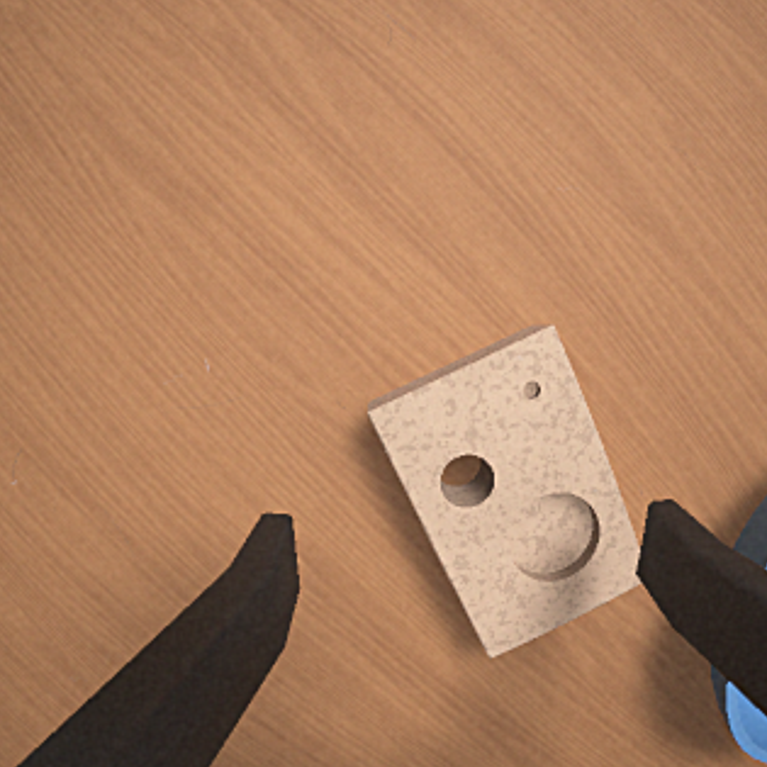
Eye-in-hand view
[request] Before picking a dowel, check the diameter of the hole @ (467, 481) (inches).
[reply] 0.6
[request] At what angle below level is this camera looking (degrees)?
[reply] 84
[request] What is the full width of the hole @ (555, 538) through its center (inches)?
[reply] 1.1
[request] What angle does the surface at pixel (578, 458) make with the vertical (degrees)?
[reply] 90
